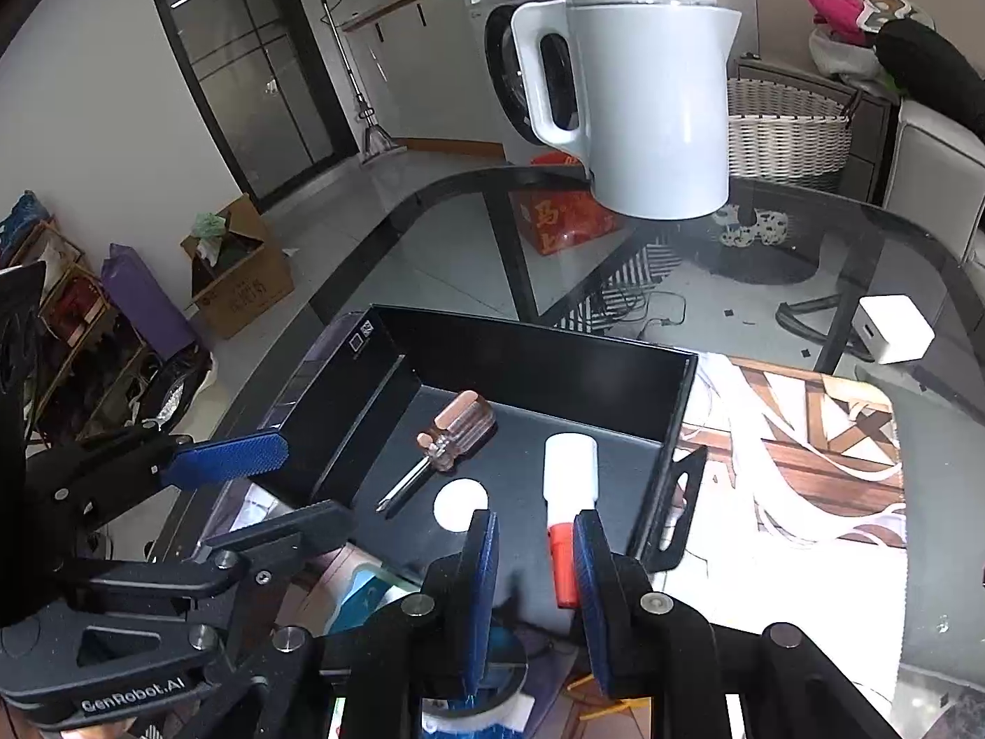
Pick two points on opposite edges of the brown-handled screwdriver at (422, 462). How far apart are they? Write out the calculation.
Actual size ~ 8.4 cm
Edges: (376, 507), (487, 401)
Size in pixels = sqrt((487 - 376)**2 + (507 - 401)**2) = 153 px
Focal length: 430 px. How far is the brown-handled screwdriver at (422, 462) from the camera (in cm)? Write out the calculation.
Depth = focal length * actual size / size in pixels = 430 * 8.4 / 153 = 23.6 cm
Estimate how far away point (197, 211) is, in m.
1.101
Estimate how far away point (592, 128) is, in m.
0.331
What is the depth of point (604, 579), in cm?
8.7
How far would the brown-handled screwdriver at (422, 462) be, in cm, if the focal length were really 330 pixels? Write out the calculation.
Depth = focal length * actual size / size in pixels = 330 * 8.4 / 153 = 18.1 cm
